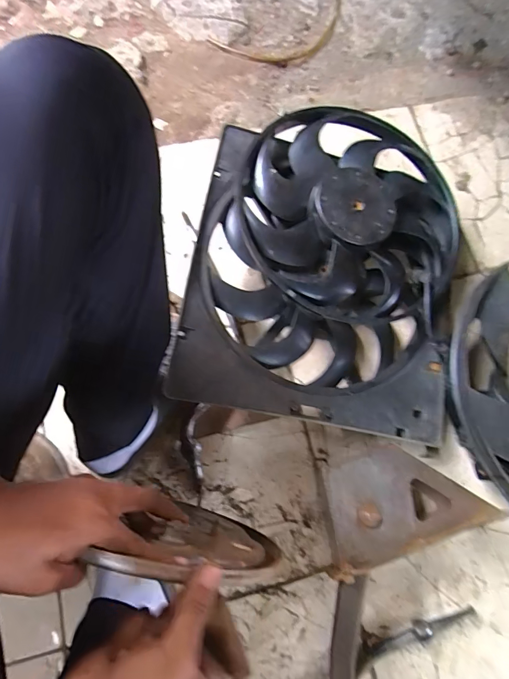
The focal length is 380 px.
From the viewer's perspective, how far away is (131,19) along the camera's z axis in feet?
2.69

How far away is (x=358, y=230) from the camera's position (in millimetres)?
572

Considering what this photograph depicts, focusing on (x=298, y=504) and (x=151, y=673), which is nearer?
(x=151, y=673)

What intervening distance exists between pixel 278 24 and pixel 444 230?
58.3 cm

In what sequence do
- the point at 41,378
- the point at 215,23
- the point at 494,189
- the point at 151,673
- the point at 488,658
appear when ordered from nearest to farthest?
the point at 151,673 < the point at 41,378 < the point at 488,658 < the point at 494,189 < the point at 215,23

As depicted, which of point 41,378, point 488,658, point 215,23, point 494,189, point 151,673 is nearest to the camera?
point 151,673

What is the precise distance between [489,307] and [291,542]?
1.504 feet

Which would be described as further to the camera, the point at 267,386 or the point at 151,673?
the point at 267,386

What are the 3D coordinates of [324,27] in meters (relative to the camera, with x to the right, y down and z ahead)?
(0.143, -0.640, 0.786)

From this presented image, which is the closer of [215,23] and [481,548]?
[481,548]

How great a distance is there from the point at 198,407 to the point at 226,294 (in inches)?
7.07

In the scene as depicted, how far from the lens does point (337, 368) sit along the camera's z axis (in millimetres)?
610

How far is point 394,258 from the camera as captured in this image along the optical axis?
64.3 centimetres

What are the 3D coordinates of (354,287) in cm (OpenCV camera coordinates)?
(15.7, -8.1, 60.0)

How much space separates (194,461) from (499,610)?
0.48 meters

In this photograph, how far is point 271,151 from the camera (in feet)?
2.05

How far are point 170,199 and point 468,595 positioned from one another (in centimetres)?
80.1

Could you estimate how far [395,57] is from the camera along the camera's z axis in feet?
2.50

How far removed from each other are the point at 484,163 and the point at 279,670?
90.1 cm

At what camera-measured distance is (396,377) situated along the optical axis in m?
0.59

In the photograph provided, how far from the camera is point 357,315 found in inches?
22.63

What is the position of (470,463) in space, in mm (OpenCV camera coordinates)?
(335, 192, 593)

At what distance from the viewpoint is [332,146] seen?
0.63 m
